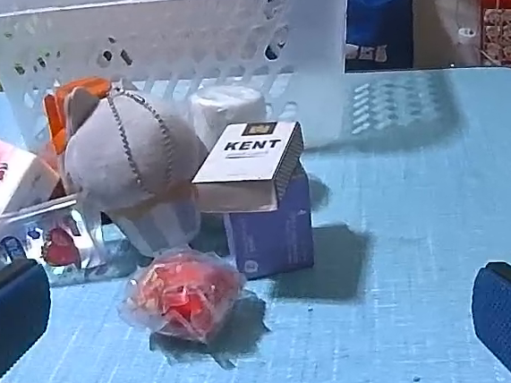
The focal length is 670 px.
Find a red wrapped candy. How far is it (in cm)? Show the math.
Location: (187, 296)
Edges: (129, 282), (234, 306)
Size in pixels = √((234 − 129)² + (306 − 282)²) = 108 px
Actual size ≈ 4.6 cm
Depth = focal length × actual size / size in pixels = 670 × 4.6 / 108 = 28.5 cm
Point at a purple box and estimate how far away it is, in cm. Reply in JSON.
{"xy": [272, 232], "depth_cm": 30.8}
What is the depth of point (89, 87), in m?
0.364
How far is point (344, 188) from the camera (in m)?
0.390
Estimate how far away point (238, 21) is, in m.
0.398
